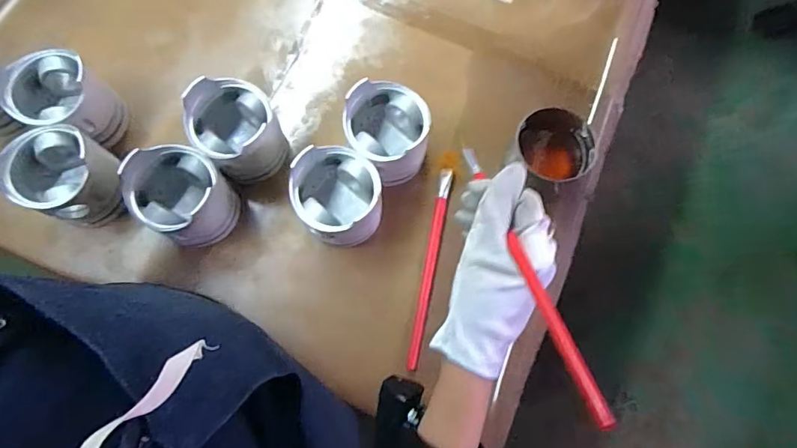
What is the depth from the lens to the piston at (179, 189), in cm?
59.9
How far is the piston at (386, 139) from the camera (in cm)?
62.4
